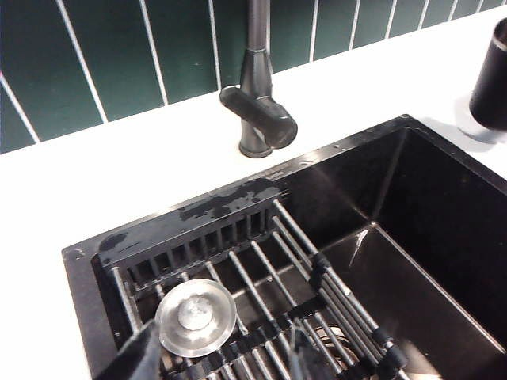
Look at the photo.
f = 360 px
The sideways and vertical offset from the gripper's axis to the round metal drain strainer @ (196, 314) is 60 millimetres to the left and 218 millimetres down.
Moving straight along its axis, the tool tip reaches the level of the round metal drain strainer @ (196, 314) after 203 millimetres.
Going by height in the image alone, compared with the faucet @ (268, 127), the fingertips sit lower.
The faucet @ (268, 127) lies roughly 304 millimetres from the fingertips.
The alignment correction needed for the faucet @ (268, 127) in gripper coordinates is 15 millimetres to the right and 45 millimetres down.
